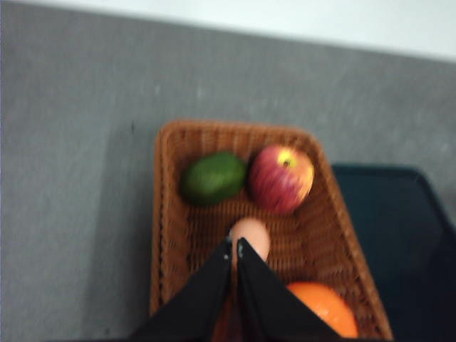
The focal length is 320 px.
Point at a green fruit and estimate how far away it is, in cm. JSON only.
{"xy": [212, 179], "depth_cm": 33.5}
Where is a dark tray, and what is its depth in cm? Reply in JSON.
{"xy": [406, 234], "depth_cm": 41.9}
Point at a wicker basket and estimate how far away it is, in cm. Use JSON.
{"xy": [315, 247], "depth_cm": 35.3}
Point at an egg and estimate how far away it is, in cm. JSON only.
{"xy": [251, 228], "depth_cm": 32.7}
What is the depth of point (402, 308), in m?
0.36
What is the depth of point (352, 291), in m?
0.31
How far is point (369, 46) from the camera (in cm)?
70.5
